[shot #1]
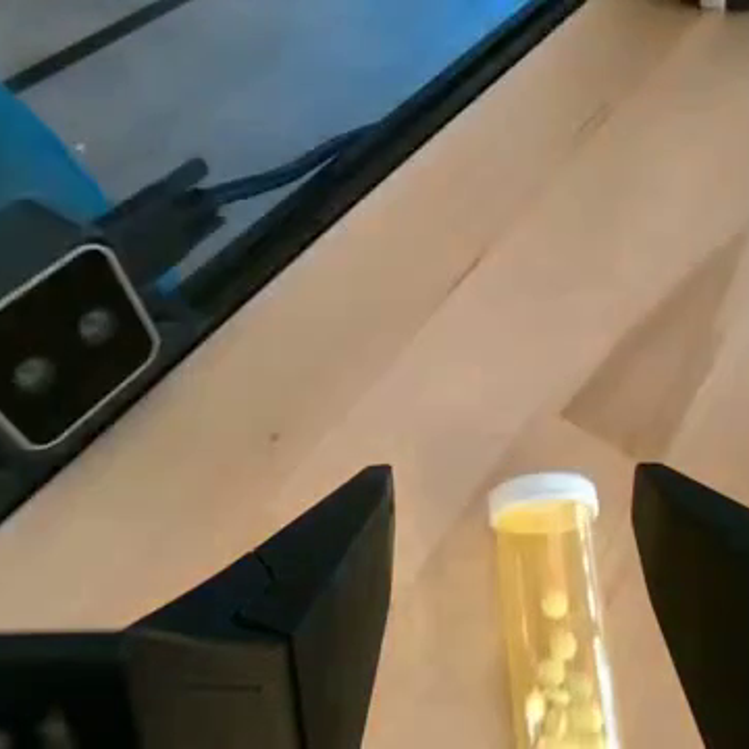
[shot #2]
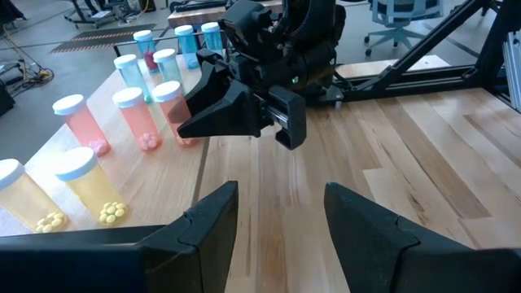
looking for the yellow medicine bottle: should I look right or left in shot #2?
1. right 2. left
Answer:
2.
